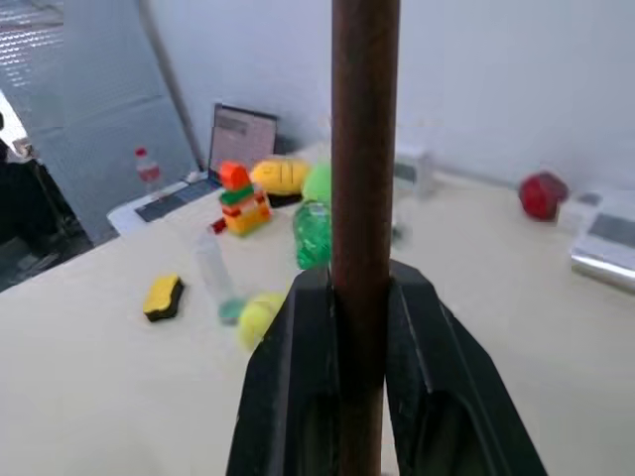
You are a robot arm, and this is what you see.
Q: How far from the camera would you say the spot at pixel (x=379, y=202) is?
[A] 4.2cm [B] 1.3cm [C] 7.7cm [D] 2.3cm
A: [C]
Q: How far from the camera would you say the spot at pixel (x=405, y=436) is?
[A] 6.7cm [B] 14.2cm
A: [A]
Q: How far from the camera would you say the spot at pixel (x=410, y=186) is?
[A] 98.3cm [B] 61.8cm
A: [B]
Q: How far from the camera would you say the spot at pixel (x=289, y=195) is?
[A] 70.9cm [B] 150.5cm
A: [A]
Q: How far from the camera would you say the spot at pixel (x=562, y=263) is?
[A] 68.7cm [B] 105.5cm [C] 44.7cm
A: [C]
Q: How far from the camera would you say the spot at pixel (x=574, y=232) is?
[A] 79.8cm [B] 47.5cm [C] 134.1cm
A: [B]
